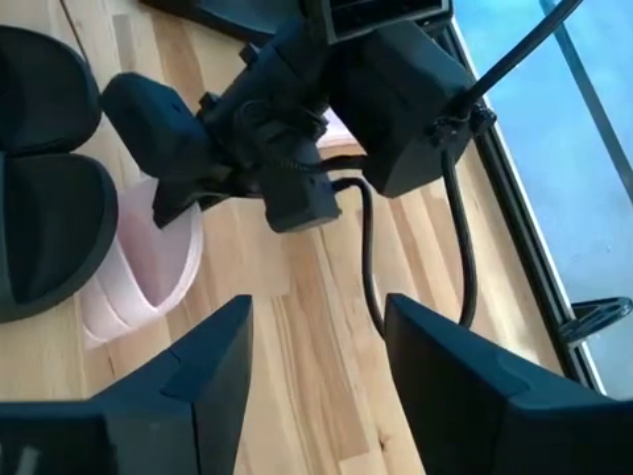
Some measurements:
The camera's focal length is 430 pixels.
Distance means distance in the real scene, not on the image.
point-to-point distance pixel x=492, y=143–pixel x=488, y=205:
3.1 in.
depth at pixel x=492, y=143:
21.8 in.
pixel x=219, y=61 z-depth:
20.2 in.
